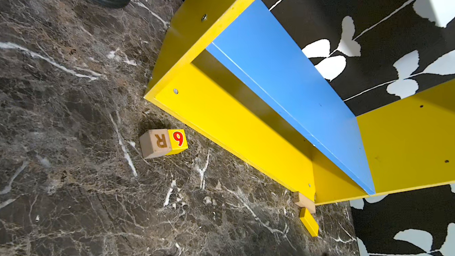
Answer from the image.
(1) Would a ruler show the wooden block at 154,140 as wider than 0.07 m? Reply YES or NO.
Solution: NO
